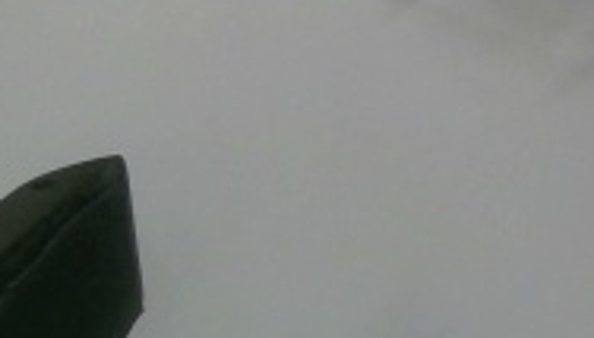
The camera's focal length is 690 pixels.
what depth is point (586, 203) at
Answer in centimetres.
About 24.4 centimetres

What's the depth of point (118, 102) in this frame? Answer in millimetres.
About 295 millimetres

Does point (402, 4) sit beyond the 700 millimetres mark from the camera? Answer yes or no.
No

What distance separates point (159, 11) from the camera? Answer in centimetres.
About 35.7 centimetres

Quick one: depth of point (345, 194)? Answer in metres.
About 0.250 metres

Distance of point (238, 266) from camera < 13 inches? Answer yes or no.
Yes

